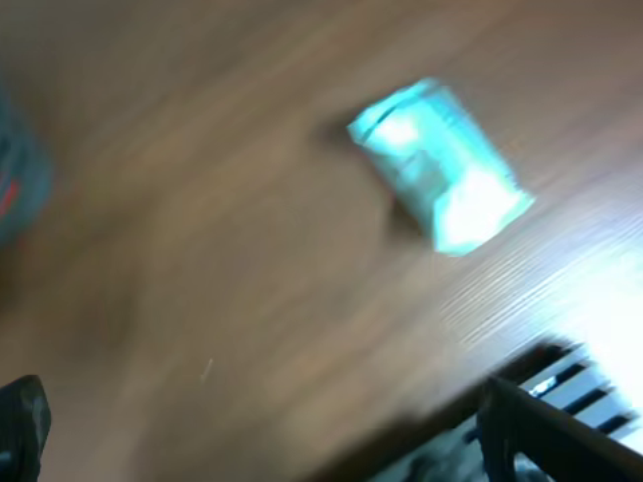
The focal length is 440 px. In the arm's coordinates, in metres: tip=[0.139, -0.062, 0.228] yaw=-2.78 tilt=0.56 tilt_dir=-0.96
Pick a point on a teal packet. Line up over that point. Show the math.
Teal packet: at (442, 166)
Going straight down, the gripper lands at: (314, 320)
Offset right in the image ≈ 0.088 m
Offset up in the image ≈ 0.105 m
Image right, in the arm's axes = (cos(yaw), sin(yaw)) = (cos(-2.78), sin(-2.78)) = (-0.935, -0.354)
Image up, in the arm's axes = (-sin(yaw), cos(yaw)) = (0.354, -0.935)
Move = offset right · image right + offset up · image up = 0.088 · (-0.935, -0.354) + 0.105 · (0.354, -0.935) = (-0.045, -0.129) m
Goal = tip + move = (0.139, -0.062) + (-0.045, -0.129) = (0.094, -0.191) m
Distance to move = √((-0.045)² + (-0.129)²) = 0.137 m
Lined up before moving (within 0.02 m)? 0.137 ≥ 0.02, so no
